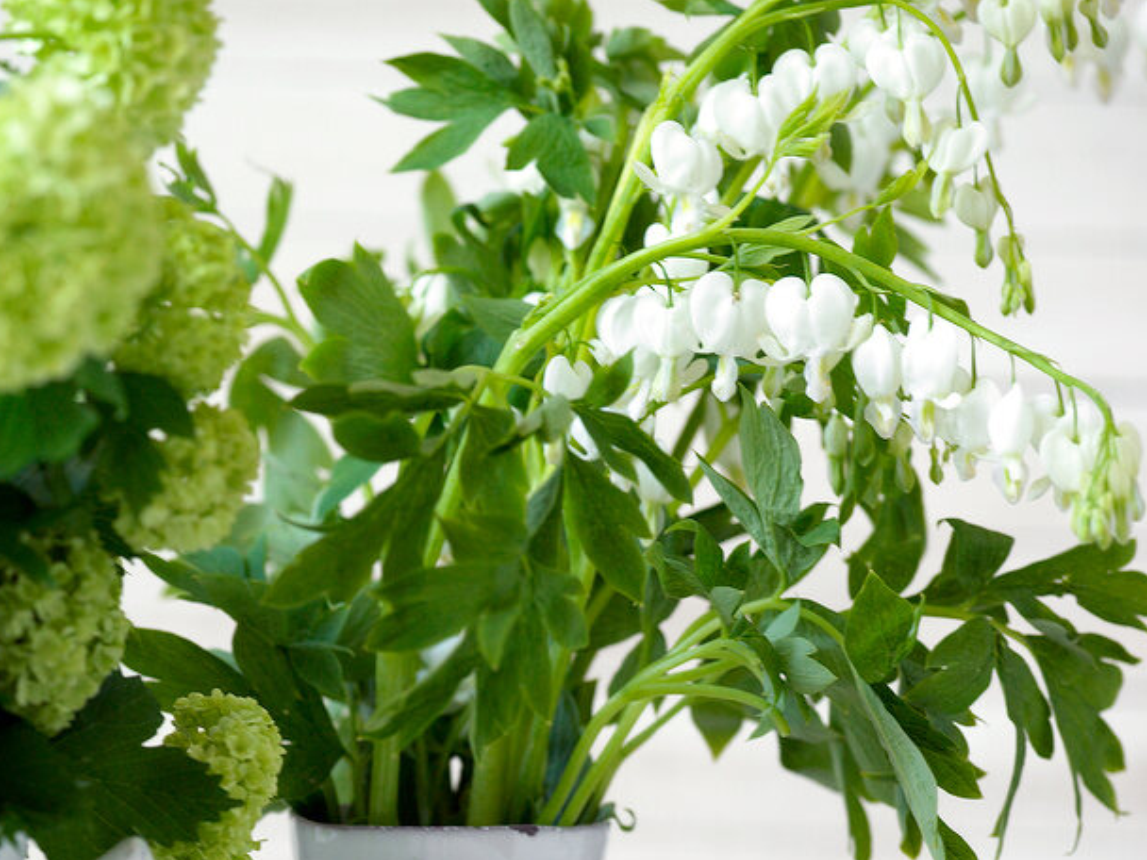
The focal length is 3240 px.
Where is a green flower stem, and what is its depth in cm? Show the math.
Pixel: (919, 300)
Edge pixels: (653, 246), (1110, 408)
Span in pixels = sqrt((1110 - 653)^2 + (408 - 246)^2) = 485 px
True span ≈ 12.7 cm
Distance = focal length * true span / span in pixels = 3240 * 12.7 / 485 = 84.8 cm
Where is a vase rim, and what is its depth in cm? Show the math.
Pixel: (444, 825)
Edge pixels: (291, 817), (606, 830)
Span in pixels = sqrt((606 - 291)^2 + (830 - 817)^2) = 315 px
True span ≈ 9.3 cm
Distance = focal length * true span / span in pixels = 3240 * 9.3 / 315 = 95.7 cm
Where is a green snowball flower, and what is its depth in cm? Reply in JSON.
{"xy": [17, 234], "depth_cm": 70.1}
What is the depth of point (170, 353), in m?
0.777
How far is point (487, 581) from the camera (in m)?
0.847
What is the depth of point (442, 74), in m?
0.980
